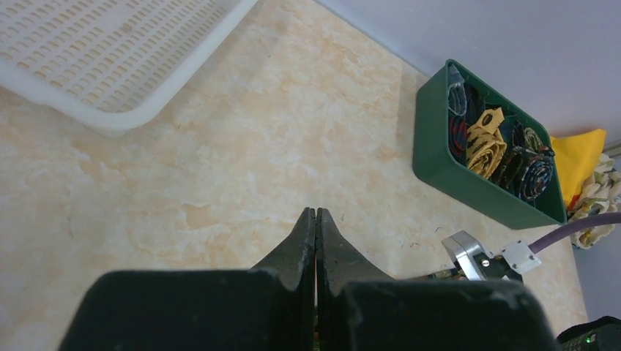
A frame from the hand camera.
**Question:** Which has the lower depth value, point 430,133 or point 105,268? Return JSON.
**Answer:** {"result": "point 105,268"}

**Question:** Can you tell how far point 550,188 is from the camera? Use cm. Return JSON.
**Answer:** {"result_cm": 60.5}

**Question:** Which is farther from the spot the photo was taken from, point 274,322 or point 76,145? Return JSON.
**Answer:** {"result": "point 76,145"}

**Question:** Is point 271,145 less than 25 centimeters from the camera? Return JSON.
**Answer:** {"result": false}

